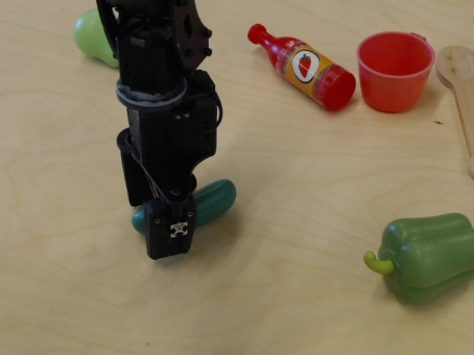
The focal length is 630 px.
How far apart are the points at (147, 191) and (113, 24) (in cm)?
14.1
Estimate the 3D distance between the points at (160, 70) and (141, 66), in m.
0.011
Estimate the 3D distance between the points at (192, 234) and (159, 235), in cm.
2.3
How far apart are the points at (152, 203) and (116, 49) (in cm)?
9.0
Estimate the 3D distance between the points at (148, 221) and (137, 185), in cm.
6.8
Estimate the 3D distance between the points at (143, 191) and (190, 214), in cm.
7.8
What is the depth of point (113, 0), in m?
0.307
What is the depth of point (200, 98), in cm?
36.3
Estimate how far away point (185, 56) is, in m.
0.340
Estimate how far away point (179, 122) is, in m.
0.368
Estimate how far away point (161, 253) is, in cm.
40.6
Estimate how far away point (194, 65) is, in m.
0.356
